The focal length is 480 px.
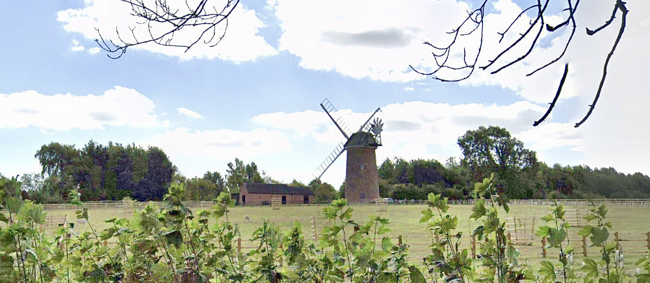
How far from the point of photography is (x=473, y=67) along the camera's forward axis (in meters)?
2.29

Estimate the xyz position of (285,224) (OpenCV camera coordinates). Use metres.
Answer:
(-2.36, 4.97, 28.50)

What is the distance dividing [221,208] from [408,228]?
21.1 metres

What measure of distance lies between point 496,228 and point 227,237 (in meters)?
1.40

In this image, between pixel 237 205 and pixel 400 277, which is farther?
pixel 237 205

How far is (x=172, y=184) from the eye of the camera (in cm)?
232

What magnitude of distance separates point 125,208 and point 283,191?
24.2 m

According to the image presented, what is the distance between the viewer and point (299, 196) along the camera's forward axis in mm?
60719

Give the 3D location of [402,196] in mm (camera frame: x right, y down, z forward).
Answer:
(8511, 6141, 52531)

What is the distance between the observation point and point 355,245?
7.77 ft

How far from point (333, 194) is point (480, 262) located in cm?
4866

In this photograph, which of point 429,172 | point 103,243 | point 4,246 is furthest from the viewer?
point 429,172

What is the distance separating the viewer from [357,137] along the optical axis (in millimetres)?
38750

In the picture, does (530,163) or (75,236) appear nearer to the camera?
(75,236)

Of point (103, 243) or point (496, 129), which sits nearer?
point (103, 243)

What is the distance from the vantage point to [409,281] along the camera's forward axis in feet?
8.05

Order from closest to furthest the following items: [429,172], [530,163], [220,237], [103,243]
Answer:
[220,237]
[103,243]
[530,163]
[429,172]

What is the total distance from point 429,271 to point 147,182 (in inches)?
2220

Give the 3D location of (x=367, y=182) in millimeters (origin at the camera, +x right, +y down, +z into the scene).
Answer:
(3403, 3299, 38000)

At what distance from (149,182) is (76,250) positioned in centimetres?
5522

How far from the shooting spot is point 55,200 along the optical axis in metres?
48.2

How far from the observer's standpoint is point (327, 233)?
7.97ft

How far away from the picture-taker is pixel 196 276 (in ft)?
7.88
